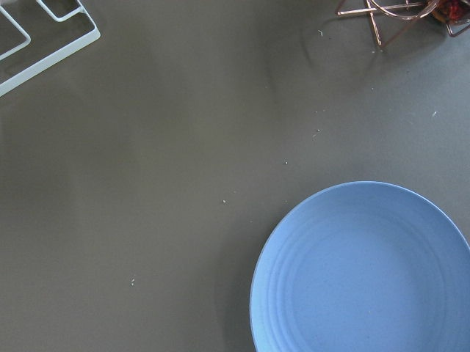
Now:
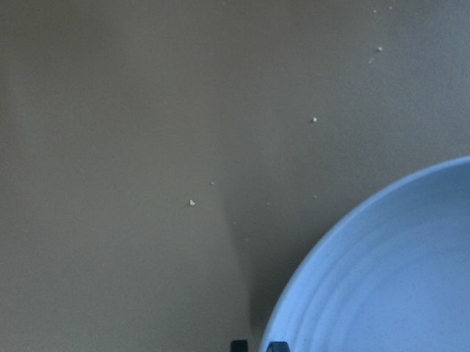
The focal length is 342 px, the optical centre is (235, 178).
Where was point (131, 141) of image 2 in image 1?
[194, 169]
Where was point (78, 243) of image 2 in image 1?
[164, 220]
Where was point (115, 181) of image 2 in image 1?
[185, 189]
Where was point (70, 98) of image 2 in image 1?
[164, 146]
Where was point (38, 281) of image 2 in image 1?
[141, 239]
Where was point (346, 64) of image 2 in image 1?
[302, 136]
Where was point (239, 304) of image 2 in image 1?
[245, 255]
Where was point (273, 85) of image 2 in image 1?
[266, 144]
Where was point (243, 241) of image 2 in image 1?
[249, 222]
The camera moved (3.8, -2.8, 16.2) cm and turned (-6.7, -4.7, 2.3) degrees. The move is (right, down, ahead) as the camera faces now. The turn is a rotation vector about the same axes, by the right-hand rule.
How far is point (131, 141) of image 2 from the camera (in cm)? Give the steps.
Same point in image 1: (194, 169)
Lens distortion: small
With the camera's turn undone = (194, 169) rotated by (6.7, 4.7, -2.3) degrees = (221, 130)
Shift in x = 221 - 131 = 90 px
Pixels from centre = 221 - 235 = -14 px
Depth = (focal length * move right - pixels from centre * move ahead) / shift = (342 * 3.8 - (-14) * 16.2) / 90 = (1299.6 - (-226.8)) / 90 = 1526.4 / 90 = 17.0 cm
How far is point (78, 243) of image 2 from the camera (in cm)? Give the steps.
Same point in image 1: (164, 220)
Lens distortion: small
With the camera's turn undone = (164, 220) rotated by (6.7, 4.7, -2.3) degrees = (194, 182)
Shift in x = 194 - 78 = 116 px
Pixels from centre = 194 - 235 = -41 px
Depth = (focal length * move right - pixels from centre * move ahead) / shift = (342 * 3.8 - (-41) * 16.2) / 116 = (1299.6 - (-664.2)) / 116 = 1963.8 / 116 = 16.9 cm
